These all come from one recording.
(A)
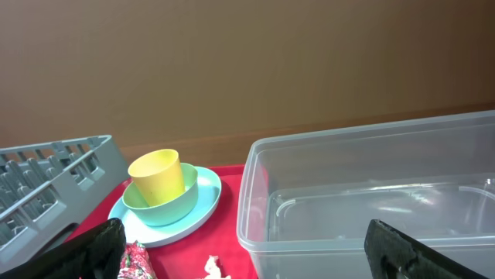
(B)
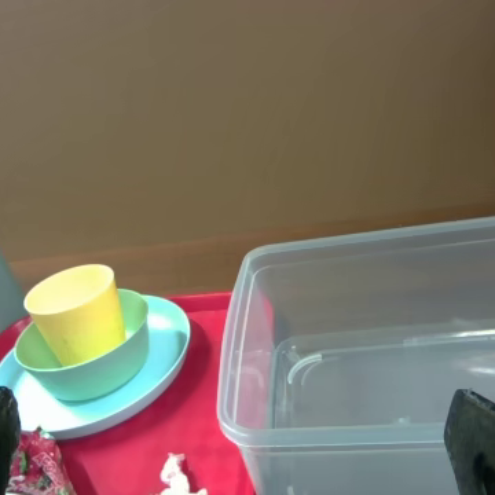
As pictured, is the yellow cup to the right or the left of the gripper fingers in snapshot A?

left

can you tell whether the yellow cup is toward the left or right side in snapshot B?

left

